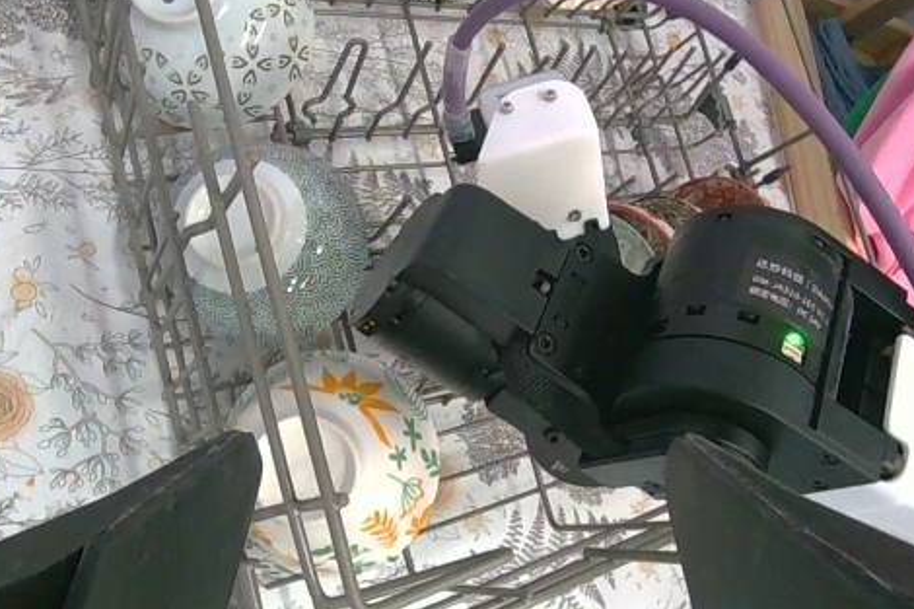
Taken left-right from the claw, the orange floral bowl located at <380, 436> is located 44 mm left.
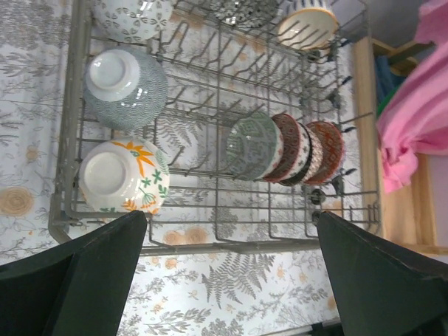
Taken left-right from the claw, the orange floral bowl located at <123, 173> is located 129 mm left.
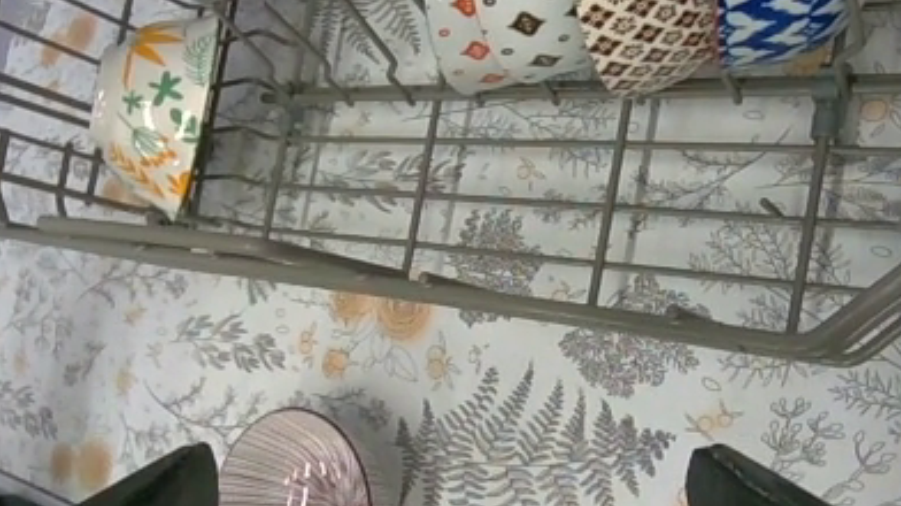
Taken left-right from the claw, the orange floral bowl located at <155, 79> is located 159 mm left.
